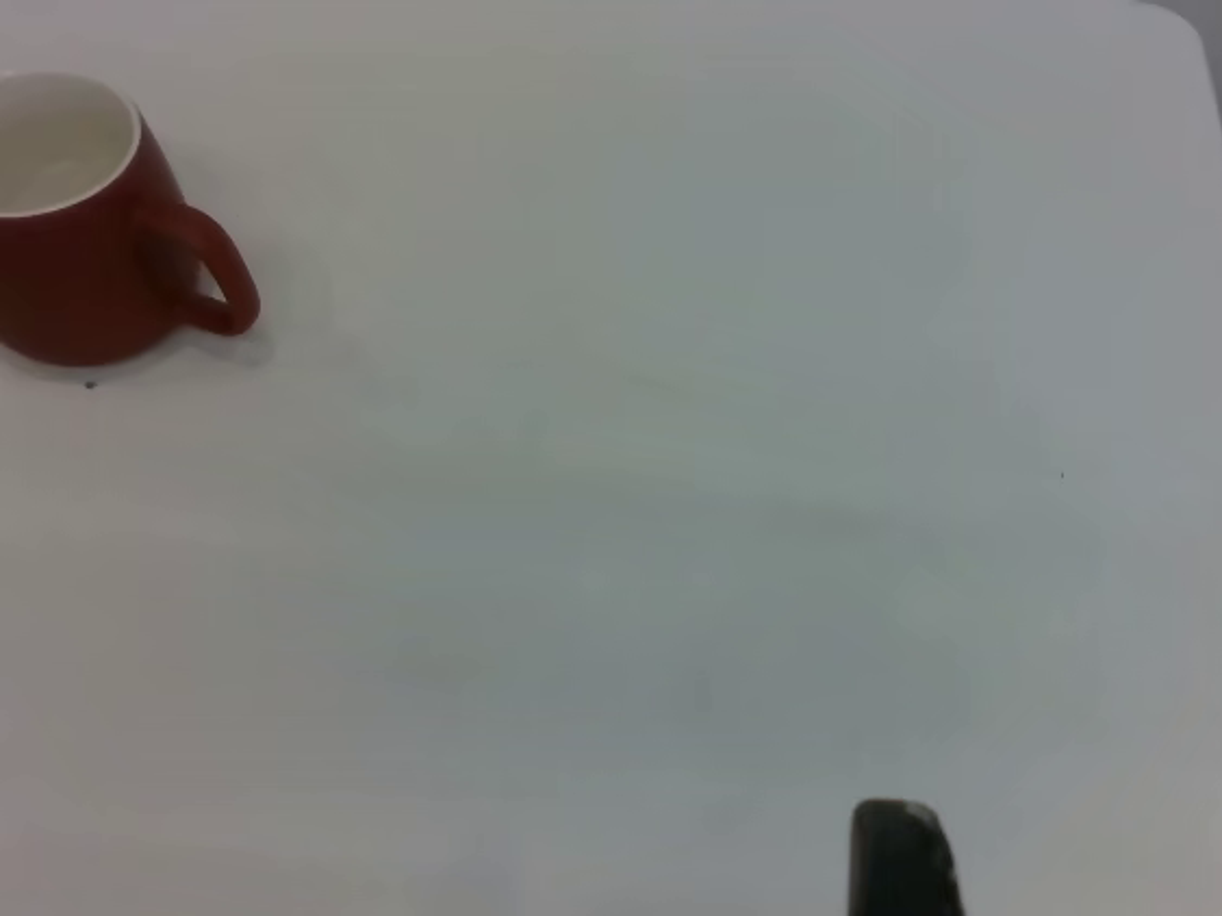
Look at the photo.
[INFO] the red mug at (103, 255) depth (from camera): 49.5 cm
